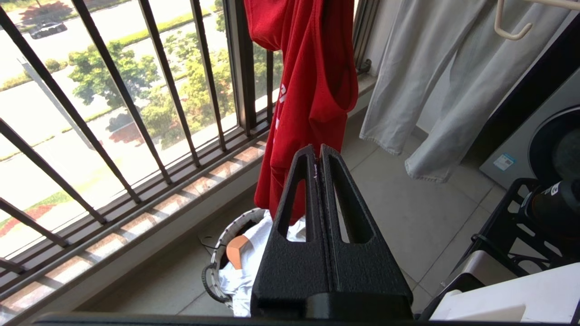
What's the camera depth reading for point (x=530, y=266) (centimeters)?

49.0

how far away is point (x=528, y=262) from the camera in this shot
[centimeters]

49.7

